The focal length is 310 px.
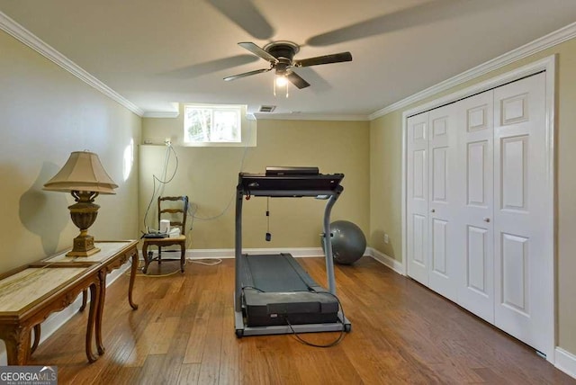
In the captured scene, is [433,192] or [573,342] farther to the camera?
[433,192]

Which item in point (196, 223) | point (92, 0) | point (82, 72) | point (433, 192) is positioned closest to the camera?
point (92, 0)

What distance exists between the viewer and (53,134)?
2.50m

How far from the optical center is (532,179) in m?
2.32

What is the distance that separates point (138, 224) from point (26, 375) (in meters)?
3.13

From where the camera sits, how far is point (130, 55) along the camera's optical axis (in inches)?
101

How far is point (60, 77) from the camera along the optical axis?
2.62 meters

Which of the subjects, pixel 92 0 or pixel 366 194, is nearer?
pixel 92 0

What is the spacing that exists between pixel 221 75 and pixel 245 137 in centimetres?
192

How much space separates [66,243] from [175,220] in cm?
201

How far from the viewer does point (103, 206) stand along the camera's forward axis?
343cm

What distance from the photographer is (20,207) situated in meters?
2.17

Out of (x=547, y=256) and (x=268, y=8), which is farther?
(x=547, y=256)

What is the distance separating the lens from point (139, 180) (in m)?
4.67

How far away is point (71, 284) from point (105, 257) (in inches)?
19.8

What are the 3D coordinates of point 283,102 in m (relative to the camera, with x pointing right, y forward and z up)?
(-0.05, 4.10, 1.18)

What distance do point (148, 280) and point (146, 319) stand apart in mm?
1156

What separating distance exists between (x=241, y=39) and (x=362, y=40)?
873 millimetres

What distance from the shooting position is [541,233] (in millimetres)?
2238

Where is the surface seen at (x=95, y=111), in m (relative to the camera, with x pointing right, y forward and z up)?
(-1.99, 3.24, 0.84)

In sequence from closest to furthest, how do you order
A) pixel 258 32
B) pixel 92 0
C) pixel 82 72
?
pixel 92 0 → pixel 258 32 → pixel 82 72

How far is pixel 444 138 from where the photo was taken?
10.8 ft

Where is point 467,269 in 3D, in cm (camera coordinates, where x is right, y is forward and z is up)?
(170, 297, -73)
